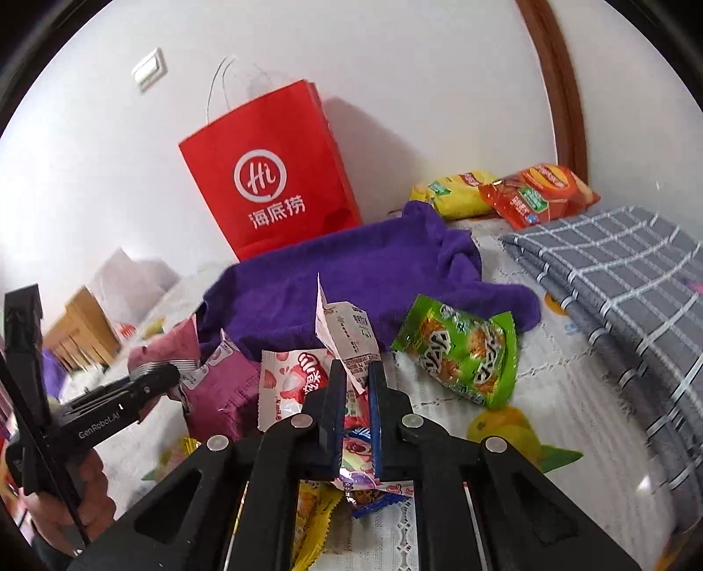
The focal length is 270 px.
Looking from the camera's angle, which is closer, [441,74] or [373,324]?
[373,324]

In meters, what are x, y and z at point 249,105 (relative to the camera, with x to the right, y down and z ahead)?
(-0.152, -0.273, 0.287)

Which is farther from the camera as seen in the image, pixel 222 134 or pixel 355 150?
pixel 355 150

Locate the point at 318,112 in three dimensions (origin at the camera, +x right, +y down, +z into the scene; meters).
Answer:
(-0.054, -0.263, 0.313)

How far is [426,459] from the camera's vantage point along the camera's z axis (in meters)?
0.062

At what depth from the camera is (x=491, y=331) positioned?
6.07 inches

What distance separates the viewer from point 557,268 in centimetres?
18.2

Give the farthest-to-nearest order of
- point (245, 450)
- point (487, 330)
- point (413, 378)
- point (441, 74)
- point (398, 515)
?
point (441, 74), point (413, 378), point (487, 330), point (398, 515), point (245, 450)

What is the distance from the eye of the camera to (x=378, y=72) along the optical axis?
0.354 meters

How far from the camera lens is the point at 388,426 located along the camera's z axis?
80 mm

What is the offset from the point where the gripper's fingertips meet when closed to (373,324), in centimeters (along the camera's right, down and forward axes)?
(1.1, -1.8, 7.0)

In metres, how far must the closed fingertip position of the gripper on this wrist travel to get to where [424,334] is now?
0.050

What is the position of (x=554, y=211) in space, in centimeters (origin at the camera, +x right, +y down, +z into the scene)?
(26.3, -11.6, 27.6)

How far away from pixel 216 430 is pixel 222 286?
28.2cm

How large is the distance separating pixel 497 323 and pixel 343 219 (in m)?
0.309

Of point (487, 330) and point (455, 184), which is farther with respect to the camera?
point (455, 184)

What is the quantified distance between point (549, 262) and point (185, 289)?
0.645 meters

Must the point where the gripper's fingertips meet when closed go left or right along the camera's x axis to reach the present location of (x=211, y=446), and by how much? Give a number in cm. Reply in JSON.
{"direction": "left", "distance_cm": 4.4}

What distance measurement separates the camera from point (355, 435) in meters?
0.122

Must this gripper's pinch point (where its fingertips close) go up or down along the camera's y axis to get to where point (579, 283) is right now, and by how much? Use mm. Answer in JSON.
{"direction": "up", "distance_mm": 49}

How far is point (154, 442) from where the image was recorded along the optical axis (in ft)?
0.603

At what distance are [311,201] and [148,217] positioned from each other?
47.0 centimetres

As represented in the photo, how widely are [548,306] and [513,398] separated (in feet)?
0.315

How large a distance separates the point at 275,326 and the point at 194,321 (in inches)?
3.66

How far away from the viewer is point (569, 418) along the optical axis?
0.114 metres

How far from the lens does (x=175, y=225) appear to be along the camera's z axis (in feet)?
1.721

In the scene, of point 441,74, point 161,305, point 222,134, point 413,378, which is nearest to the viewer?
point 413,378
